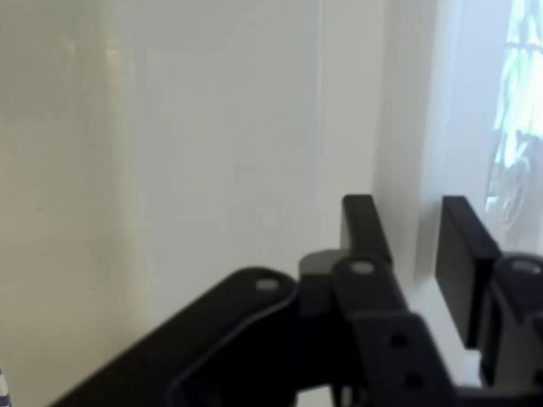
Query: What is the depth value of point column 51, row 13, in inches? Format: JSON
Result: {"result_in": 9.3}
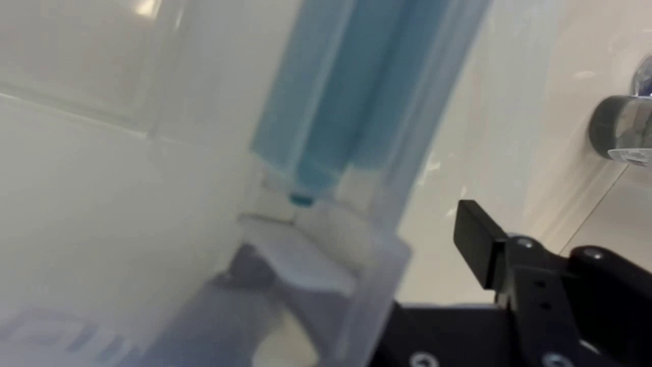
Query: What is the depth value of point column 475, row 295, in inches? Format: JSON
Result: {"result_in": 12.2}
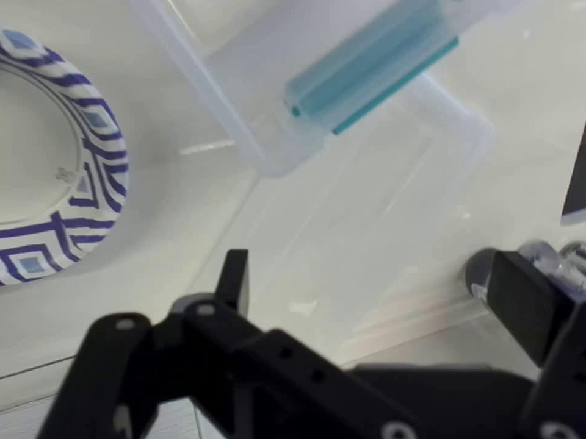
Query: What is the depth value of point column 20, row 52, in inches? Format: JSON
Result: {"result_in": 8.7}
